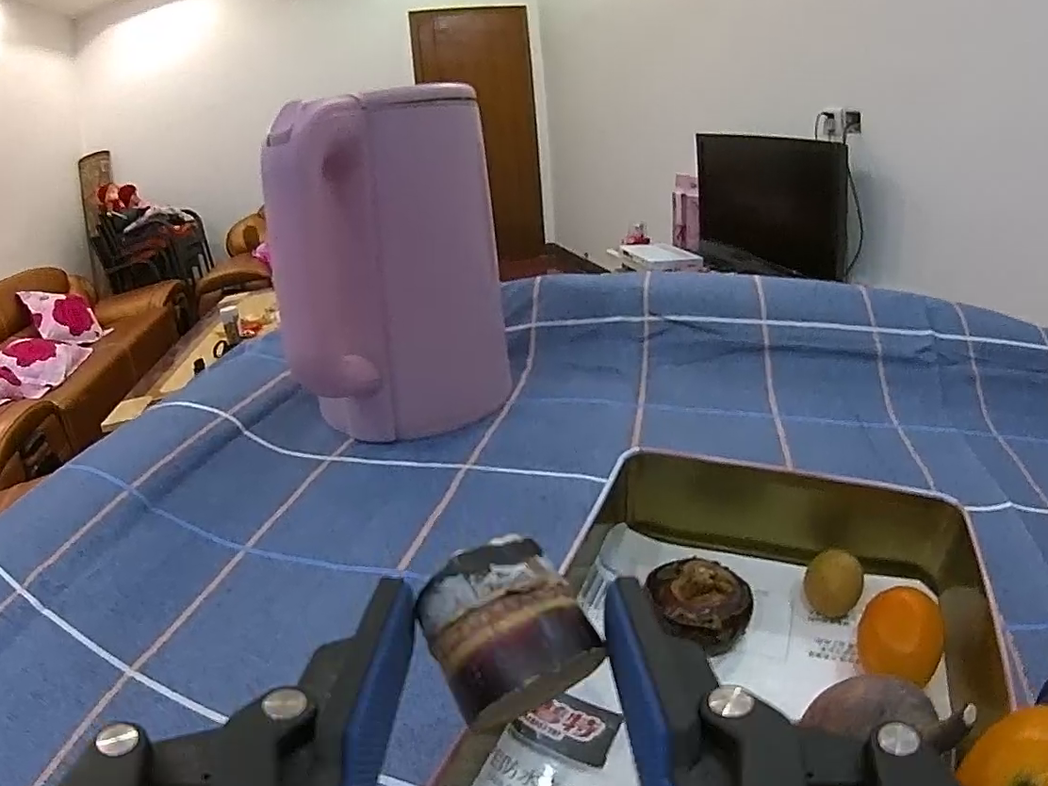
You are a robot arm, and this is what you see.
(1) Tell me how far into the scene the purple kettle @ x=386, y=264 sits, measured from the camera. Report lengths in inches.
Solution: Around 12 inches.
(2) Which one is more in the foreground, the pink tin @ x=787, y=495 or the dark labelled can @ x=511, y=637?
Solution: I'd say the dark labelled can.
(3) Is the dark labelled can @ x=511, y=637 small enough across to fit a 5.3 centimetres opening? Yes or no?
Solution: Yes
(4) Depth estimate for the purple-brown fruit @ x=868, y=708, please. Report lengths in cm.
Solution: Estimated at 12 centimetres.
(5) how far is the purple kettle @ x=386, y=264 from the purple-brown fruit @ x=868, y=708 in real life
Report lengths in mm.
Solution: Estimated: 305 millimetres.
